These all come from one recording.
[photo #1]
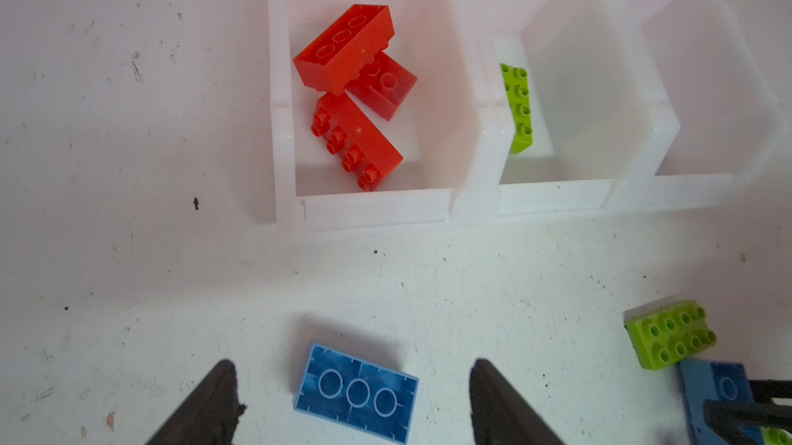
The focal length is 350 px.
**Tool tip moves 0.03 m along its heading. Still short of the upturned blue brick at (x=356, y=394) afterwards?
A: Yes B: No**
A

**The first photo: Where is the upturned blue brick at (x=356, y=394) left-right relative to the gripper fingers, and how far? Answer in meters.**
right by 0.003 m

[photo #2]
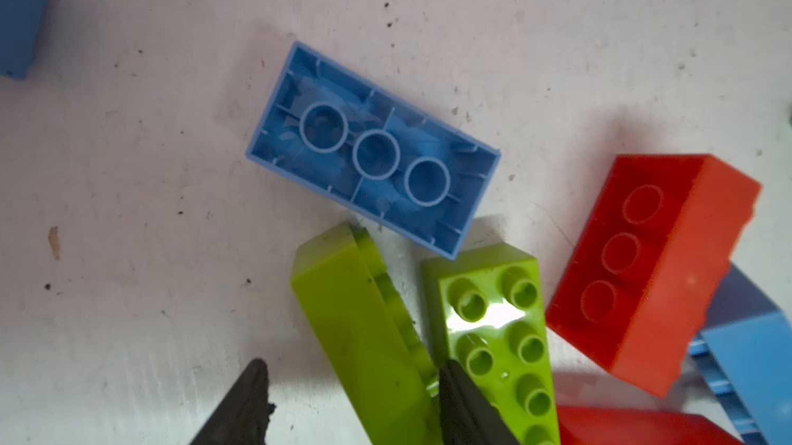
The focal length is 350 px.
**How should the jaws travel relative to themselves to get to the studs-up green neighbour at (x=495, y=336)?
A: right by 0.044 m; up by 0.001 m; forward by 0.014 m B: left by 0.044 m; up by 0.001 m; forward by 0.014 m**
A

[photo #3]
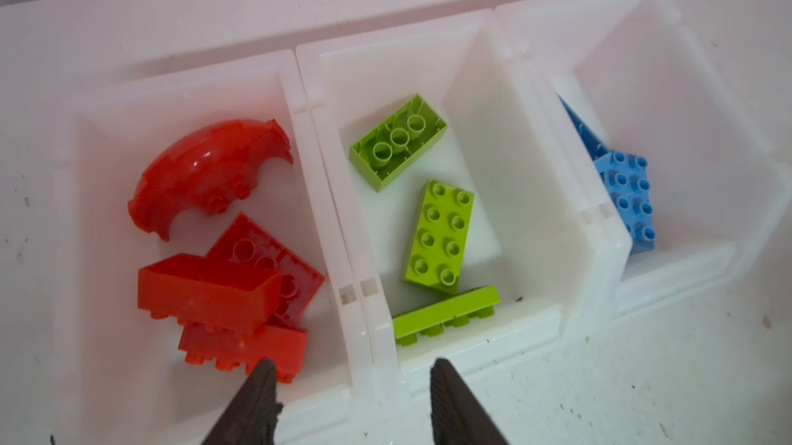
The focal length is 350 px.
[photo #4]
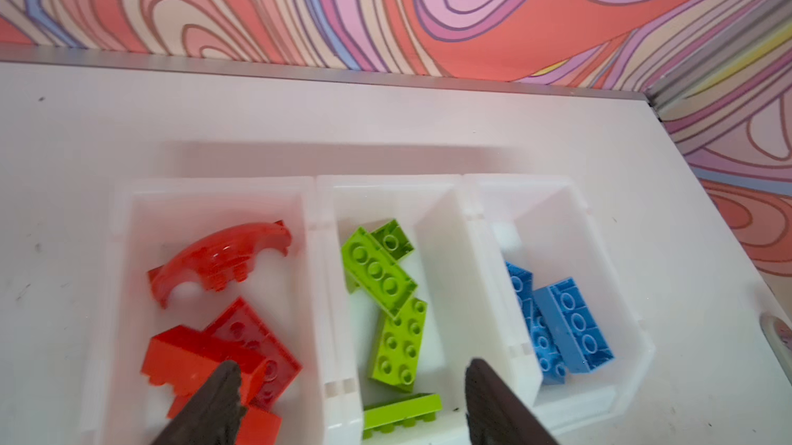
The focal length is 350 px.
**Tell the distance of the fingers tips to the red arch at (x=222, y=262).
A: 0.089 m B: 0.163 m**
B

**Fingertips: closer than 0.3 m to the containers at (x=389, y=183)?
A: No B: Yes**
B

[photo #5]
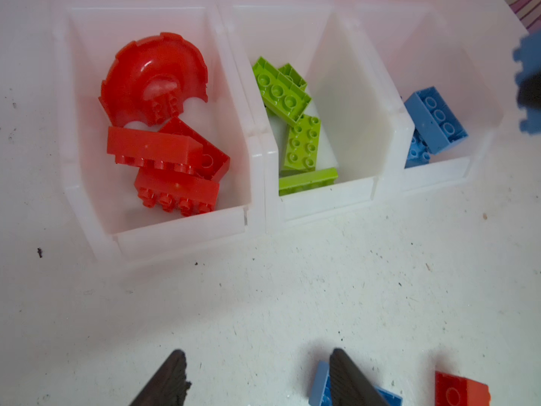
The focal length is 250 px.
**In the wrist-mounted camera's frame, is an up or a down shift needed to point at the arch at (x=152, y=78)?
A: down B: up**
B

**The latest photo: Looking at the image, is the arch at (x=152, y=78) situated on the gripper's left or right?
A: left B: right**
A

